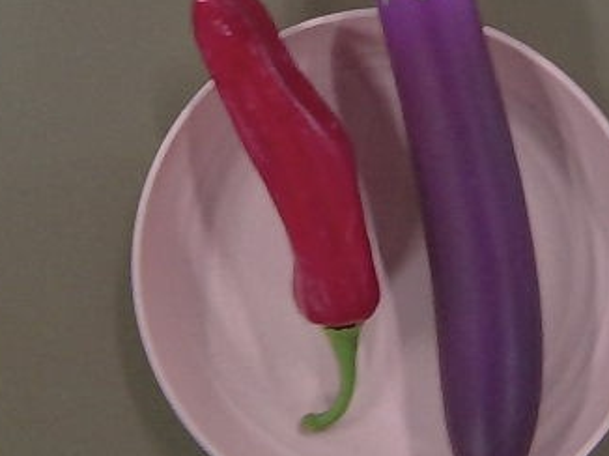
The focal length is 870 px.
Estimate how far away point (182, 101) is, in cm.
37.3
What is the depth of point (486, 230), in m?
0.314
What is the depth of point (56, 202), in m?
0.372
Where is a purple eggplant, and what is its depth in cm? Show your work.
Location: (451, 98)
Edges: (411, 147), (507, 130)
Span in pixels = sqrt((507 - 411)**2 + (147 - 130)**2) = 97 px
Real span ~ 3.5 cm
Depth = focal length * real span / span in pixels = 870 * 3.5 / 97 = 31.4 cm
